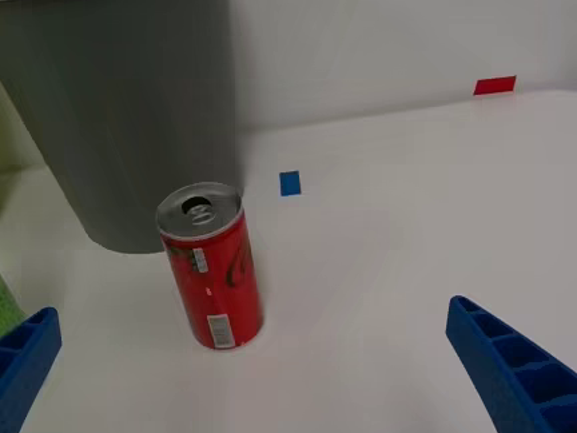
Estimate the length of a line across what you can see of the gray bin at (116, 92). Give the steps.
Actual size ≈ 17.4 cm
Opposite edges: (28, 131), (230, 13)
Size in pixels = √((230 − 28)² + (131 − 13)²) = 234 px
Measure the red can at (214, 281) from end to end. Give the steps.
Actual size ≈ 11.1 cm
Opposite edges: (193, 184), (229, 349)
Size in pixels = √((229 − 193)² + (349 − 184)²) = 169 px
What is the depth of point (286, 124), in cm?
57.8
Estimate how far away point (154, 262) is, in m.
0.431
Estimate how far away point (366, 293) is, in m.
0.371
